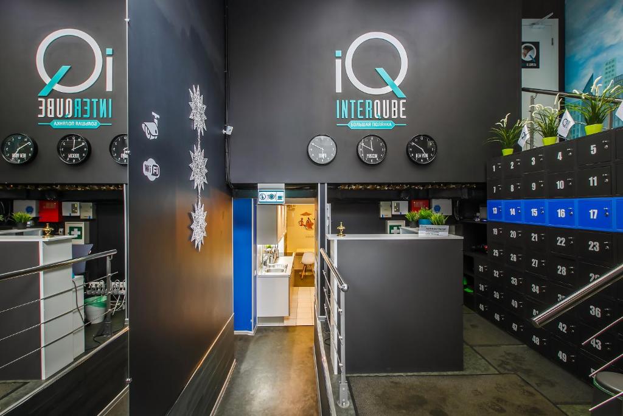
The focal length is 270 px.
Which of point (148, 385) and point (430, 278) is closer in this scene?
point (148, 385)

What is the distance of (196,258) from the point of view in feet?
8.46

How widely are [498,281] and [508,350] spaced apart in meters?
0.98

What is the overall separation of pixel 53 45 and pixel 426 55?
13.5 ft

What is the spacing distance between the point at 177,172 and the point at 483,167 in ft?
13.3

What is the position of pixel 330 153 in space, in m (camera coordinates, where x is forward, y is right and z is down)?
(3.82, 0.27, -0.77)

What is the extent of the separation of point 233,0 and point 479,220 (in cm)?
516

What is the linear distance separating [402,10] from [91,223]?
14.8ft

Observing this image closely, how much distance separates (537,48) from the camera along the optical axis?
16.3ft

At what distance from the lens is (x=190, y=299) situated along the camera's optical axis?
242 centimetres

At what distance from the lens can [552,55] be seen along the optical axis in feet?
16.2

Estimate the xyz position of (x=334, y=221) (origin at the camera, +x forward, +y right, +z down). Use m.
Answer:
(5.05, 0.44, 0.25)

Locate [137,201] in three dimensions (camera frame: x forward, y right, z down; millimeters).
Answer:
(1617, -1051, -41)

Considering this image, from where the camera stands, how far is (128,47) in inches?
59.5

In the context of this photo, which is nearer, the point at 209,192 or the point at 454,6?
the point at 209,192

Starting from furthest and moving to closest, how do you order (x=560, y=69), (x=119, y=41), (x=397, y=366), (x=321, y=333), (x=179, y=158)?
(x=560, y=69), (x=321, y=333), (x=397, y=366), (x=179, y=158), (x=119, y=41)

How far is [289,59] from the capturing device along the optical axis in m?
3.81

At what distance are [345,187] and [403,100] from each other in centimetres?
151

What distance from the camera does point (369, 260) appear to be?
275 cm

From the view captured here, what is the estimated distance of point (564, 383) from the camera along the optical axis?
2.65 meters

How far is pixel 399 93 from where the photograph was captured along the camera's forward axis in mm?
3812

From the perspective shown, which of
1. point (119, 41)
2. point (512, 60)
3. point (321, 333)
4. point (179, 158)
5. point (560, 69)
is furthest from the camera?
point (560, 69)

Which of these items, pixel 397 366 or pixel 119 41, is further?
pixel 397 366
